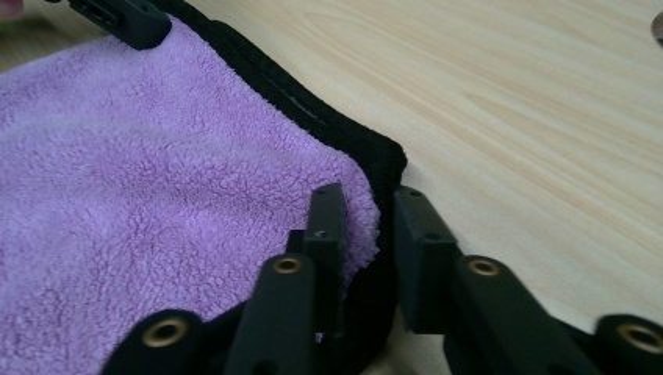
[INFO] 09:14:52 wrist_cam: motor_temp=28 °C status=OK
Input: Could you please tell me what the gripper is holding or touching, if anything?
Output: The gripper's jaws are positioned around the black-edged corner of a purple towel, and they appear to be open or only loosely touching it.
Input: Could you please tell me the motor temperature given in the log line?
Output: The motor temperature in the log line is 28 °C.
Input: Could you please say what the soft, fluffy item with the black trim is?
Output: A purple towel or cloth
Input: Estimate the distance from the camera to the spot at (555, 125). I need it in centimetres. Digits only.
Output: 13.2
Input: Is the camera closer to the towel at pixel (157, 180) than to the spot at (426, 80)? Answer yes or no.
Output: Yes.
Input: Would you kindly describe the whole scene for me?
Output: A fluffy purple cloth with a black border lies on a pale wood-grain surface. The black jaws of a gripper reach in from the bottom, around a corner of the cloth. Another black object, perhaps part of a second gripper, is at the cloth's edge in the upper left.
